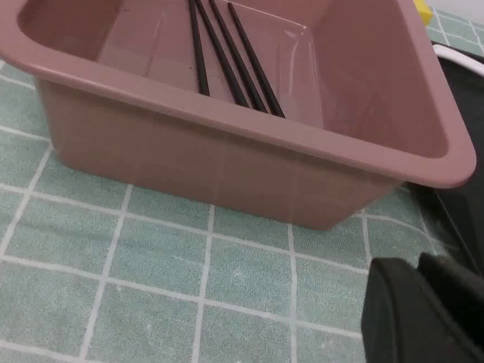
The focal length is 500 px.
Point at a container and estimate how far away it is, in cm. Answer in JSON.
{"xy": [221, 114], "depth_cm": 20.1}
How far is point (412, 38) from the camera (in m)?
0.303
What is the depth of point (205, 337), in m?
0.231
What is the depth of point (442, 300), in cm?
9.7
